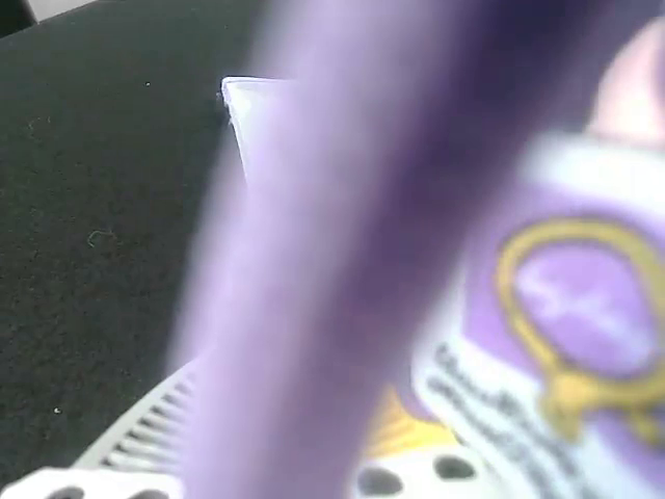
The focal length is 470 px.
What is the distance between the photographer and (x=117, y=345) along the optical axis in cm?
21.0

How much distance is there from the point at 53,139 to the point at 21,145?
0.019 meters

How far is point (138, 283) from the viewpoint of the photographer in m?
0.227

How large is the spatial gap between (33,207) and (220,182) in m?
0.100

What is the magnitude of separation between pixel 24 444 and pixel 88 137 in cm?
17.2

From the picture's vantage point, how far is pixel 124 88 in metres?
0.305

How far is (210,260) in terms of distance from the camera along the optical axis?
231mm

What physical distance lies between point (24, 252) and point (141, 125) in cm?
9.9

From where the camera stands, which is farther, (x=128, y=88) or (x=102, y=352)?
(x=128, y=88)

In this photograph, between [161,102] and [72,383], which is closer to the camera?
[72,383]

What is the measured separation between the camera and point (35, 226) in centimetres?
24.7

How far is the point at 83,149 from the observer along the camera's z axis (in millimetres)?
276

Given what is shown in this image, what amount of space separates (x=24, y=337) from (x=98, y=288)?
37mm

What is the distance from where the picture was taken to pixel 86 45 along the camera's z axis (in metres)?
0.331

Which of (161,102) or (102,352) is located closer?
(102,352)

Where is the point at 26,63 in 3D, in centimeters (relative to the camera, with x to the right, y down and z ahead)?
(-20.0, -12.1, 32.0)

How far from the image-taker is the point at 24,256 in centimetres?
23.7

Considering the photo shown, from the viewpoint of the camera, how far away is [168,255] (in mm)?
236

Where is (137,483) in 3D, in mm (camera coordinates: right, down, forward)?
(-26, 35, 68)

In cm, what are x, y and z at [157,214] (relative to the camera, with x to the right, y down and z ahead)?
(-8.6, -1.5, 25.0)
